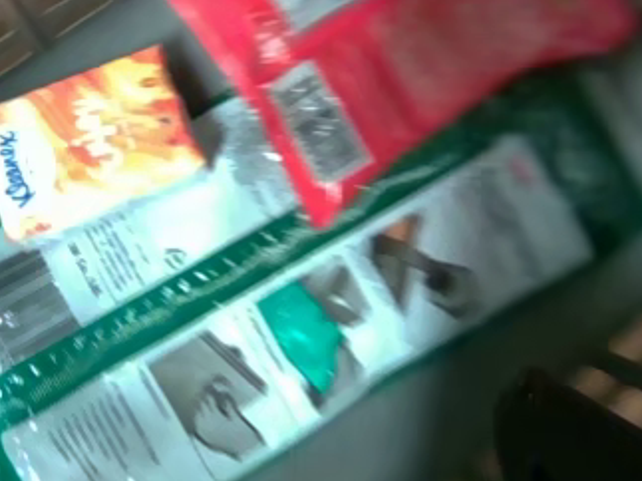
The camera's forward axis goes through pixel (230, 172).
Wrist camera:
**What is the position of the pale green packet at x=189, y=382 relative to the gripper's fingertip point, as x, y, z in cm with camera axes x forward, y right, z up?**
15.4, -1.5, -4.8

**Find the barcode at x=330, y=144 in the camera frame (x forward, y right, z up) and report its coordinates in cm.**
23.8, 3.7, 1.0

